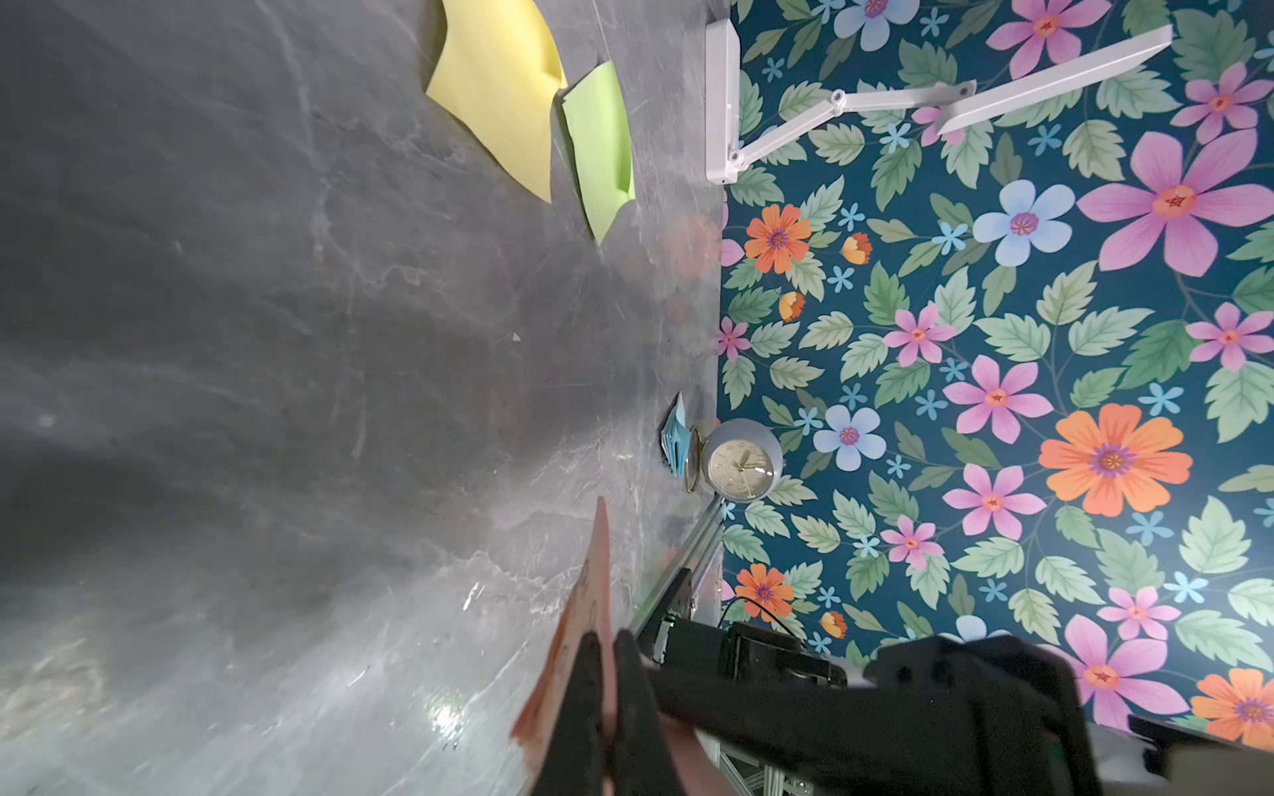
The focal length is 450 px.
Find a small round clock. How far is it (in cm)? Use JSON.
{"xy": [740, 454], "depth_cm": 49.0}
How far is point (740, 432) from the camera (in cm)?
48.8
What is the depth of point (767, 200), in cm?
62.6
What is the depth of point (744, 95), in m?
0.617
